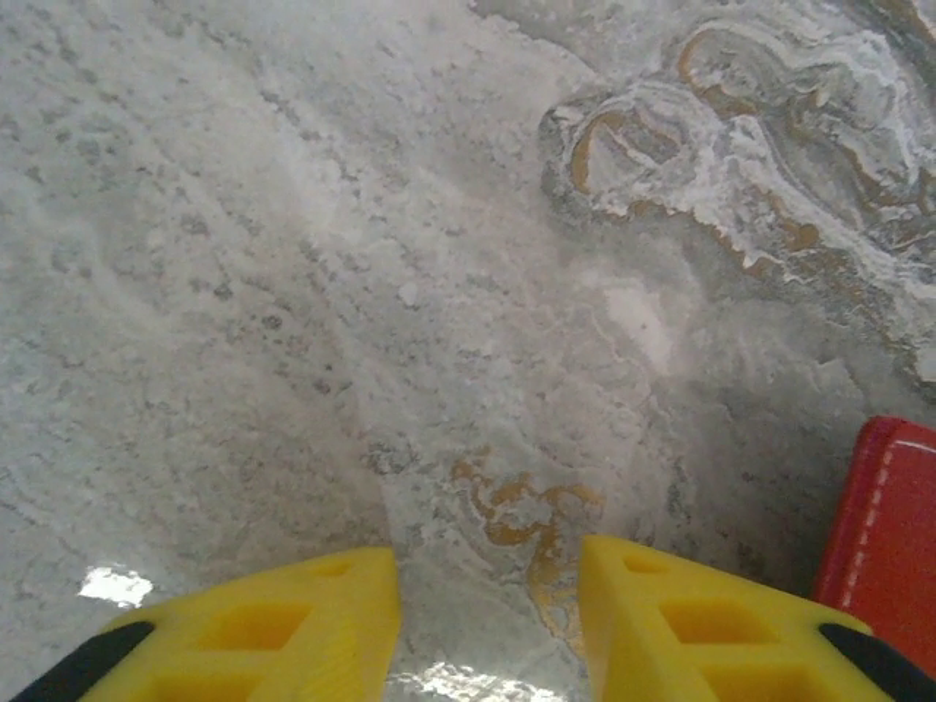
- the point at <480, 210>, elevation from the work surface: 0.0 centimeters.
